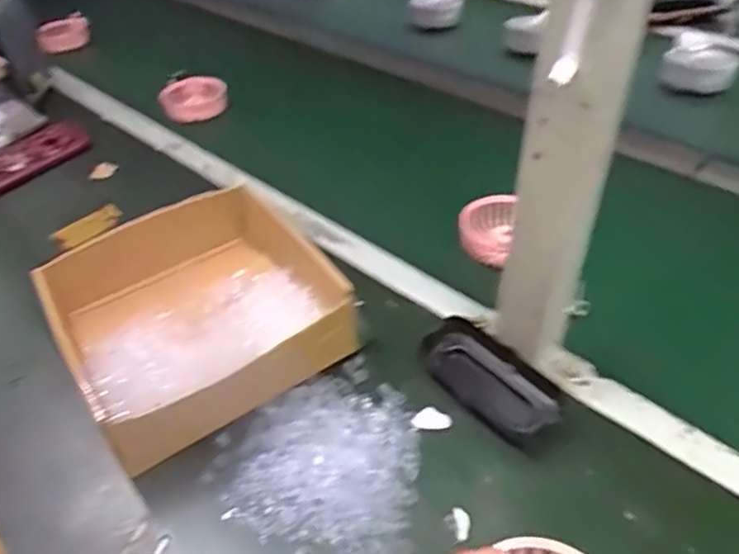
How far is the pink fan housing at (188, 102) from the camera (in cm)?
92.9
